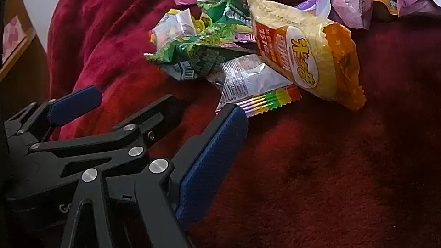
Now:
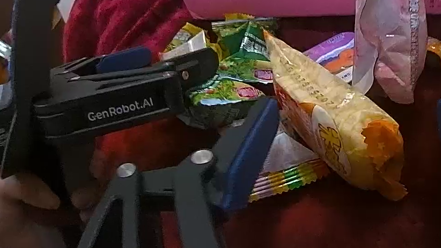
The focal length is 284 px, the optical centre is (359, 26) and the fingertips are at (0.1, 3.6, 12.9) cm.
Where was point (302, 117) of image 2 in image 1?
[278, 44]
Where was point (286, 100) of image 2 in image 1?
[265, 35]
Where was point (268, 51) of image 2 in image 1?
[249, 8]
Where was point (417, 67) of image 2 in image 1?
[365, 3]
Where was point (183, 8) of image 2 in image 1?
out of view
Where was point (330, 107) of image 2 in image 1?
[299, 25]
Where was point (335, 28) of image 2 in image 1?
out of view
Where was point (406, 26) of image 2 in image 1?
out of view
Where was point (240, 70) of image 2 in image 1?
[223, 34]
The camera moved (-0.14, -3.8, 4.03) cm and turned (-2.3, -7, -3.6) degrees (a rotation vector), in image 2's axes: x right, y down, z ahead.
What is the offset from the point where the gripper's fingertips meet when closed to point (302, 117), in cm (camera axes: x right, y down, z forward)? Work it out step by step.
Same point in image 1: (278, 44)
Lens distortion: small
Corrected for the turn = (278, 44) rotated by (2.3, 7, 3.6) degrees = (314, 28)
Parallax in y = 28 - 117 = -89 px
Pixels from centre = 28 - 26 = 2 px
Depth = (focal length * move down - pixels from centre * move ahead) / parallax = (284 * (-3.8) - 2 * 4.03) / (-89) = (-1079.2 - 8.06) / (-89) = -1087.26 / (-89) = 12.2 cm
Right of the camera: about -2.6 cm
Down from the camera: about 4.1 cm
Offset = (right, down, depth) - fingertips = (-2.6, 4.1, 12.2) - (0.1, 3.6, 12.9) = (-2.7, 0.5, -0.7) cm
Is that point where the fingertips would close? maybe
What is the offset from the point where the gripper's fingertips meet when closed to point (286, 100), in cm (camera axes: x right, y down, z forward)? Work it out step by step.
Same point in image 1: (265, 35)
Lens distortion: small
Corrected for the turn = (265, 35) rotated by (2.3, 7, 3.6) degrees = (302, 19)
Parallax in y = 19 - 100 = -81 px
Pixels from centre = 19 - 26 = -7 px
Depth = (focal length * move down - pixels from centre * move ahead) / parallax = (284 * (-3.8) - (-7) * 4.03) / (-81) = (-1079.2 - (-28.21)) / (-81) = -1050.99 / (-81) = 13.0 cm
Right of the camera: about -3.5 cm
Down from the camera: about 3.6 cm
Offset = (right, down, depth) - fingertips = (-3.5, 3.6, 13.0) - (0.1, 3.6, 12.9) = (-3.6, 0.0, 0.1) cm
Is that point where the fingertips would close? maybe
